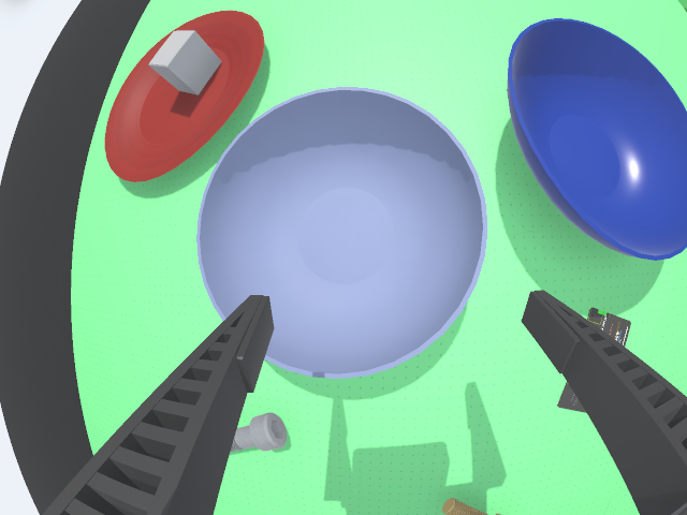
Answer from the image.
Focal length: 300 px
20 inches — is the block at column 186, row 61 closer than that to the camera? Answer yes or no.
Yes.
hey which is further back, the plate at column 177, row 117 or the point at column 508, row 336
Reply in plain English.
The plate at column 177, row 117 is farther.
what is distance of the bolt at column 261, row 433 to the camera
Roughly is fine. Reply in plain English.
It's about 8 inches away.
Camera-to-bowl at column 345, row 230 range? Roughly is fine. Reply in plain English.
Around 9 inches.
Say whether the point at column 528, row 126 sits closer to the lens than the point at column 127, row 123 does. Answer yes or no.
Yes.
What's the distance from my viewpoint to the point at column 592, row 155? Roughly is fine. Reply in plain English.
7 inches.
